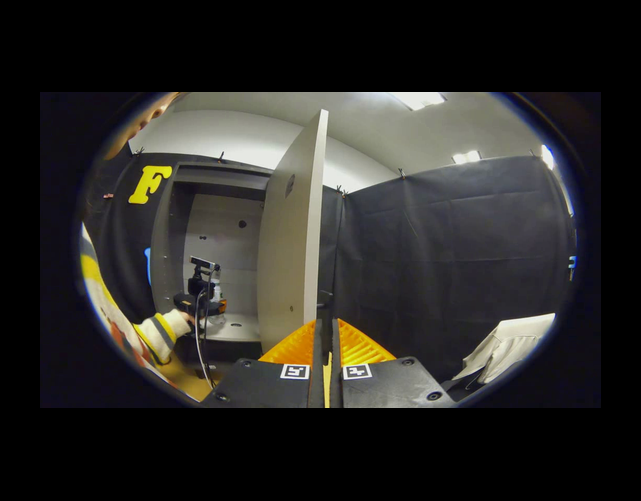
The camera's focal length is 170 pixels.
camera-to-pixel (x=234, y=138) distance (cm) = 100
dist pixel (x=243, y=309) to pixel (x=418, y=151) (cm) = 279
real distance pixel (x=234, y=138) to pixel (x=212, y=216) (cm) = 106
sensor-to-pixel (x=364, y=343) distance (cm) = 9
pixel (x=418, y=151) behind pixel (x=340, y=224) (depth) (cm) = 46
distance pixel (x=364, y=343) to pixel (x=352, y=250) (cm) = 107
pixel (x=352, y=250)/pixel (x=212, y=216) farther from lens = pixel (x=352, y=250)
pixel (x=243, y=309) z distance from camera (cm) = 60
